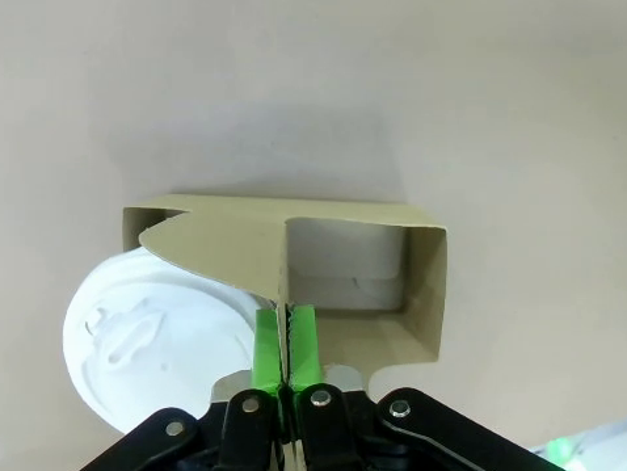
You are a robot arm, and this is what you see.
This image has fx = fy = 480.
### Which lies at the greater depth: the spot at (x=301, y=361) or the spot at (x=11, y=421)? Answer in a sentence.
That's the spot at (x=11, y=421).

### What depth would a depth sensor at the camera report for the spot at (x=0, y=332)? Tell me briefly.
Somewhere near 343 millimetres.

### How far does the camera sit from the carrier at (x=425, y=285)? Answer in a sentence.
I'd estimate 330 millimetres.

### how far away is the spot at (x=7, y=137) from the camera in this shot
Tell me briefly.
Roughly 313 millimetres.

### Guess how far the spot at (x=20, y=146) is from the lens. Tell me briefly.
Estimated at 315 millimetres.

